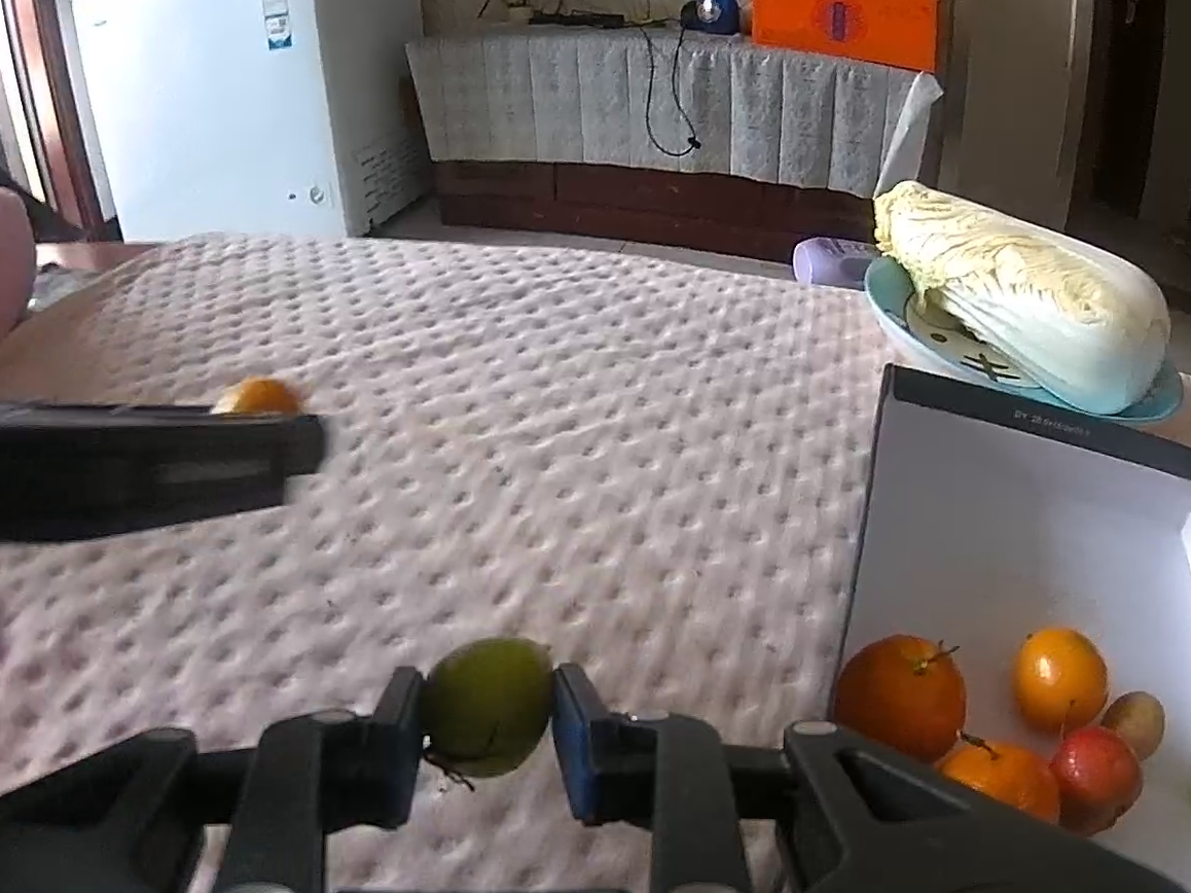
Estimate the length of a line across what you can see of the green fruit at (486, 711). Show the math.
Actual size ≈ 2.5 cm
Edge pixels: (486, 639), (486, 779)
Apparent size = 779 − 639 = 140 px
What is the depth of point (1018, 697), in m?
0.188
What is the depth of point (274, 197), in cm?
179.7
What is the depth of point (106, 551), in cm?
29.7
